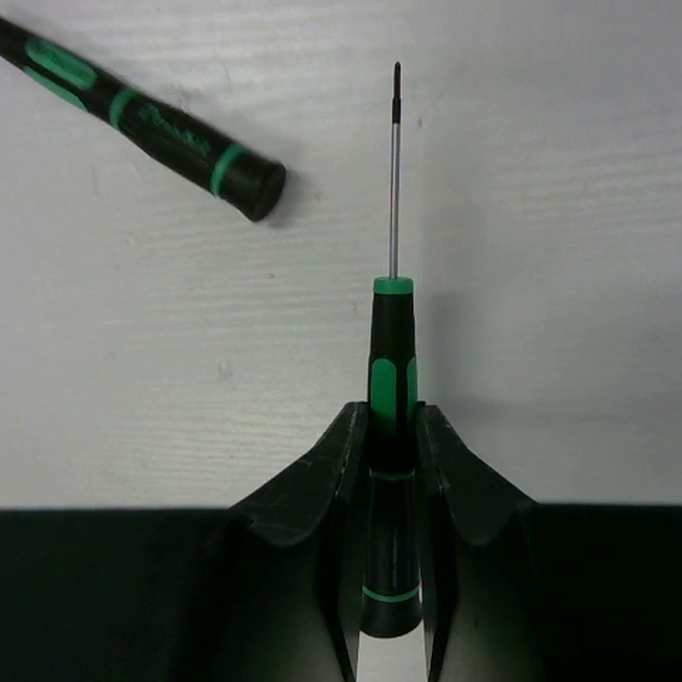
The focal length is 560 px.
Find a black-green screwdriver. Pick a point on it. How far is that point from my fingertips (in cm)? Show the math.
Where the fingertips would meet: at (391, 417), depth ≈ 14.9 cm
Black-green screwdriver: at (391, 611), depth ≈ 13.8 cm
Forward = object depth - fingertip depth = 13.8 - 14.9 = -1.1 cm
Right of the fingertips ≈ 0.0 cm
Down from the fingertips ≈ 4.7 cm
Straight-line distance = sqrt(forward^2 + right^2 + down^2) = sqrt((-1.1)^2 + 0.0^2 + 4.7^2) = 4.8 cm
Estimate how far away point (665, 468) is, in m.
0.172
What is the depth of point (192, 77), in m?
0.161
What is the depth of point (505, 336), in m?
0.168
